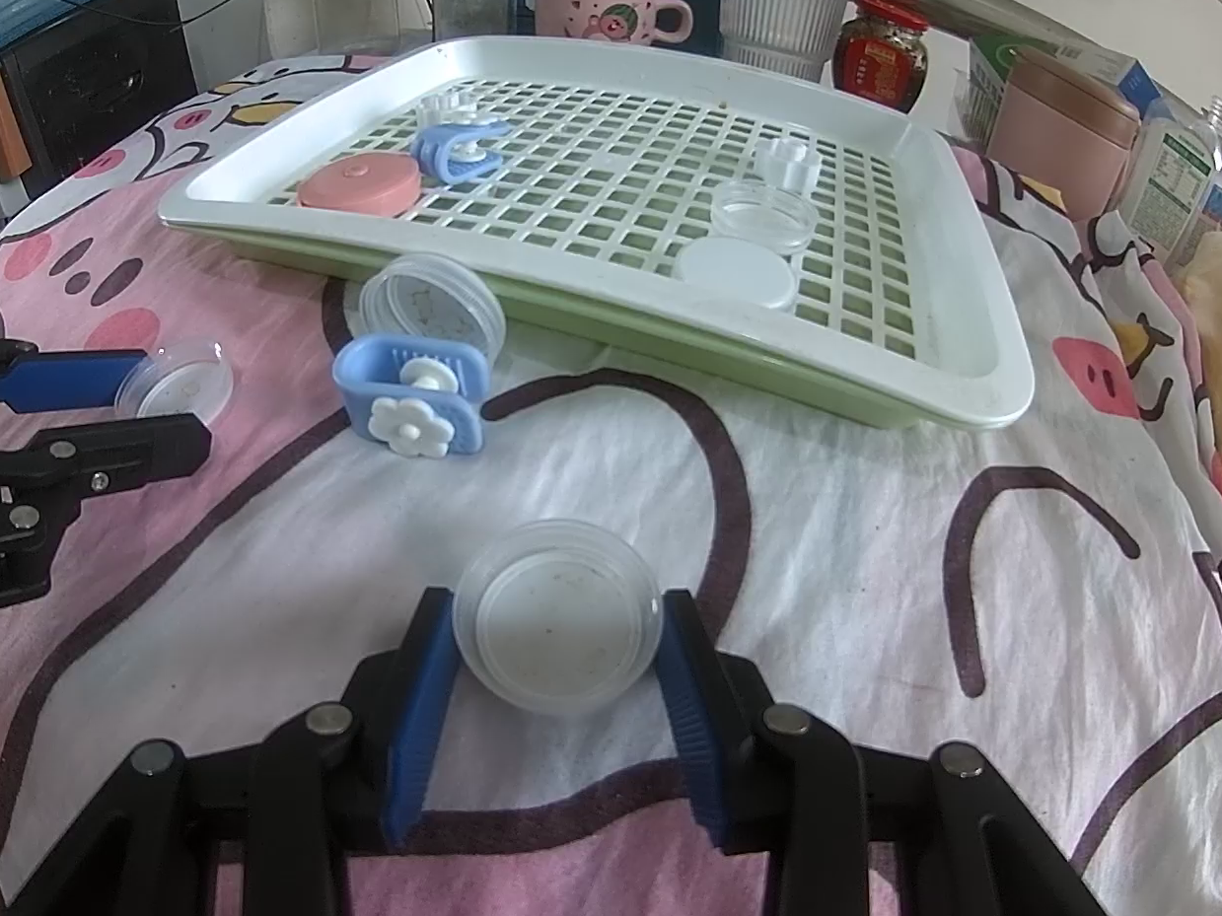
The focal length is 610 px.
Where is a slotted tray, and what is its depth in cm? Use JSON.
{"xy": [900, 326], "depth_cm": 17.4}
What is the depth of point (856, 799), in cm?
5.9
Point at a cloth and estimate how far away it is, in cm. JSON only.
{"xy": [1048, 590], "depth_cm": 12.2}
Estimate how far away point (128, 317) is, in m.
0.191
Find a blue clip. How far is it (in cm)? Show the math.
Location: (424, 416)
Edge pixels: (401, 456), (415, 336)
Size in pixels = √((415 − 401)² + (456 − 336)²) = 121 px
Physical size ≈ 3.0 cm
Distance from the camera = focal length × physical size / size in pixels = 610 × 3.0 / 121 = 15.1 cm
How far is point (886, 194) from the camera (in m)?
0.237
